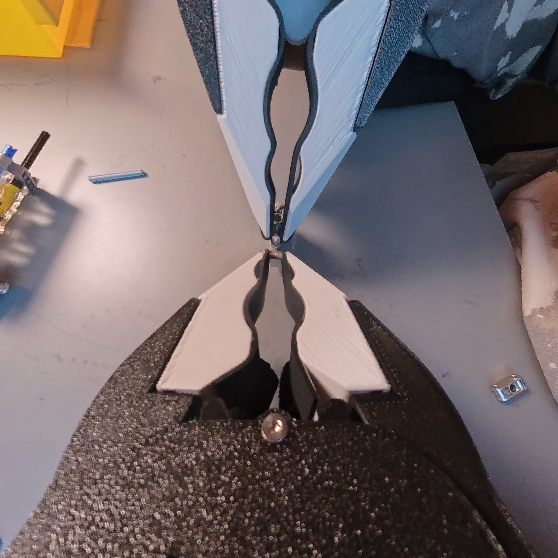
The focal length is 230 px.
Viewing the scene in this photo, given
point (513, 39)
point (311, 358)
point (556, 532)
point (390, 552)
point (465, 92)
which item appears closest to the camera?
point (390, 552)

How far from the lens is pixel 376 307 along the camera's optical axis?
17.4 centimetres

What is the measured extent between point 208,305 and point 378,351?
0.064m

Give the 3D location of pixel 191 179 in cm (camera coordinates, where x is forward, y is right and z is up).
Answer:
(19.0, -7.1, 8.1)

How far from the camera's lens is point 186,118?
0.204 meters

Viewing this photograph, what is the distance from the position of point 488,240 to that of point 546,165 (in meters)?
0.154

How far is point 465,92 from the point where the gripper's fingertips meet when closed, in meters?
0.263

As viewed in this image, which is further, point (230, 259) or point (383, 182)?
point (383, 182)

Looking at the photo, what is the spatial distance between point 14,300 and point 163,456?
189mm

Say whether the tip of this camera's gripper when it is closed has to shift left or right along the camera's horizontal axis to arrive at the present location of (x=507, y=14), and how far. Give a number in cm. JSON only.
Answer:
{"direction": "right", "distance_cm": 17.2}

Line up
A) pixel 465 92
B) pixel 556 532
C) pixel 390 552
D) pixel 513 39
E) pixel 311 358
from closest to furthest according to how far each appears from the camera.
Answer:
pixel 390 552
pixel 311 358
pixel 556 532
pixel 513 39
pixel 465 92

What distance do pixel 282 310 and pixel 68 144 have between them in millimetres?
217

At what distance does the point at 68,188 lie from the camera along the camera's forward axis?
0.588 feet

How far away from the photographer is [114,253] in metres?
0.169

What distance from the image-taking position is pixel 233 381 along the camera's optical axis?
0.221 ft

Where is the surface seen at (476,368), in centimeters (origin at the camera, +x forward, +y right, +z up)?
(16.7, 14.1, -6.4)

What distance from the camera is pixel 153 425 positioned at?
2.20 inches

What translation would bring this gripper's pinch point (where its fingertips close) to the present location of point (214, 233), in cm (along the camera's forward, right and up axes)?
(2.7, -5.0, 2.0)

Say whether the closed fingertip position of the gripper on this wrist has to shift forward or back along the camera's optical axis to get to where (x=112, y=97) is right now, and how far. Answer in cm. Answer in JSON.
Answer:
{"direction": "forward", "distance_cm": 5.1}

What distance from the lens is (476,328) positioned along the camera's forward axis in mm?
175

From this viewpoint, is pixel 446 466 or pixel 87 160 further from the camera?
pixel 87 160

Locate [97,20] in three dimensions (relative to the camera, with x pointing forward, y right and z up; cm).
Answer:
(22.4, -17.4, 24.7)

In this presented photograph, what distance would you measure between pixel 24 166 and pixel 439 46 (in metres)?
0.325

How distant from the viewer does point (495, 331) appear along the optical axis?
176 millimetres

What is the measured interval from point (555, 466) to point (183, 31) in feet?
1.523

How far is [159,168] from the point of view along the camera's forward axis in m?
0.190

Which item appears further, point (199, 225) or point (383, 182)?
point (383, 182)
